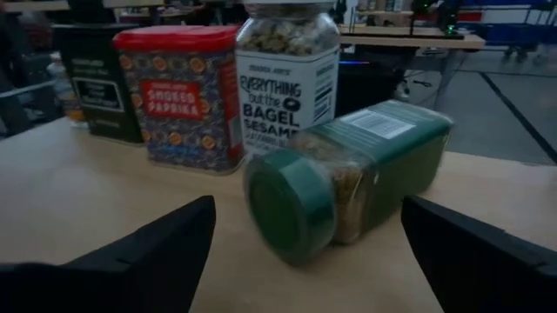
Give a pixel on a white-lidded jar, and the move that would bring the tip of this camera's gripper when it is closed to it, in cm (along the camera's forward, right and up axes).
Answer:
(287,78), offset (1.9, -0.7, 5.4)

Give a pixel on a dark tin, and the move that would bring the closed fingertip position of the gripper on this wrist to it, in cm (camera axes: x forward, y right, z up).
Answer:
(96, 78), offset (8.4, -13.8, 7.3)

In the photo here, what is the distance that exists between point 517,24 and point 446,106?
2.45 m

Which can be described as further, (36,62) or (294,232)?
(36,62)

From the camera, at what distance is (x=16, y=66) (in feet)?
5.82

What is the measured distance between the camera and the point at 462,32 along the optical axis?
1.97 meters

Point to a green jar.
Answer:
(349, 174)

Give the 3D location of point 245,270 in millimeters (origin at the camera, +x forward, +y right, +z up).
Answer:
(116, -14, -46)

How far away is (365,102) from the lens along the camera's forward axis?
71.78 inches

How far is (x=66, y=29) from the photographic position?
18.3 cm

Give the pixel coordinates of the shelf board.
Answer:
(87, 200)

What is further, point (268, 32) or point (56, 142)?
point (56, 142)

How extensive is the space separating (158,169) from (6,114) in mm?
2385

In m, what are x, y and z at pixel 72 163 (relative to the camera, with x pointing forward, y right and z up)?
(0.194, -0.144, -0.003)

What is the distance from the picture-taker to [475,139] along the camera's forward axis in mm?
2179

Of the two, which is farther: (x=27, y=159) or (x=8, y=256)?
(x=27, y=159)

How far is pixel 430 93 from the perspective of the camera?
267.8 centimetres

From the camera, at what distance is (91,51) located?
184 mm

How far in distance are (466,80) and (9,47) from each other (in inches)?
171.36

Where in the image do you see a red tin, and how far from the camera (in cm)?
(178, 96), 15.8 cm

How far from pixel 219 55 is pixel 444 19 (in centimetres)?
244.7

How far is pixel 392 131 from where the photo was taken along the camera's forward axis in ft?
0.43
